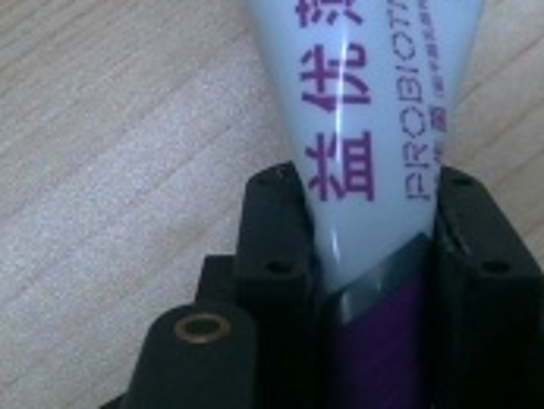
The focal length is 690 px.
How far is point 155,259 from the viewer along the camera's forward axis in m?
0.115

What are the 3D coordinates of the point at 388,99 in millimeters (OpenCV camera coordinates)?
(13, -12, 77)

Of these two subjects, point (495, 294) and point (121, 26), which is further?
point (121, 26)

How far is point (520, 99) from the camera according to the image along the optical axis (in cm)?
11.1

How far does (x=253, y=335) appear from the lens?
0.233 ft

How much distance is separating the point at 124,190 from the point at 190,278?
0.018m

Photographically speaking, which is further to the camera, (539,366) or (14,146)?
(14,146)

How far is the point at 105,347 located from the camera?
115 millimetres

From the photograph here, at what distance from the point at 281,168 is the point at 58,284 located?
42 millimetres

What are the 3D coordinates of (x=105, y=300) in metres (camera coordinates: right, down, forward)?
(-0.028, 0.016, 0.115)

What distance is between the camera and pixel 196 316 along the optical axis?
0.074m

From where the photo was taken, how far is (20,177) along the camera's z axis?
115 millimetres

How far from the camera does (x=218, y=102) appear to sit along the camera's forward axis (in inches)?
4.48

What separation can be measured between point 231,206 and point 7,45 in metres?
0.046

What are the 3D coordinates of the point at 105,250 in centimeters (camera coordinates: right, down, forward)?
(-2.8, 0.8, 11.5)

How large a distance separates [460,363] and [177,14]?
2.84 inches

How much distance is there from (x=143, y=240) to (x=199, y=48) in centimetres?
3.3

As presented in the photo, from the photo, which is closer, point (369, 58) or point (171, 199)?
point (369, 58)

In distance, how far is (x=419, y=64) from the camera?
0.253 ft

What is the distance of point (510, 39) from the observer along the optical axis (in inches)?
4.36

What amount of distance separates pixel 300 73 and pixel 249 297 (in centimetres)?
2.6
